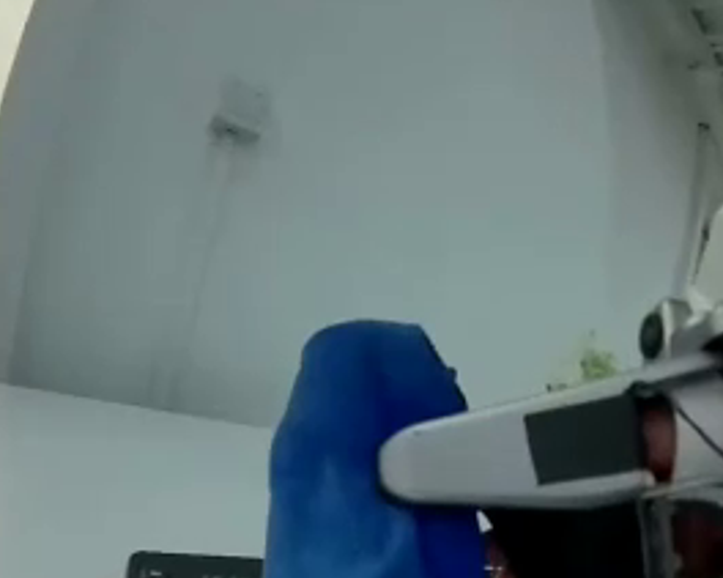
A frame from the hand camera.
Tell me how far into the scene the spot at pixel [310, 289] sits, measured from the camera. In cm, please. roughly 80.0 centimeters
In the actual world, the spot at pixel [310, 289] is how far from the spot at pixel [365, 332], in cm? roughly 65.6 centimeters
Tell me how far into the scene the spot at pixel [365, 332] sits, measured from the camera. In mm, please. roughly 150 millimeters
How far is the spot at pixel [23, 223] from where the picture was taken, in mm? roughly 491 millimeters
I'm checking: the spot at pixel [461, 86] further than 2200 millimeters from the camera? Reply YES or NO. NO
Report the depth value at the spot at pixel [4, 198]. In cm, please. roughly 47.0 centimeters
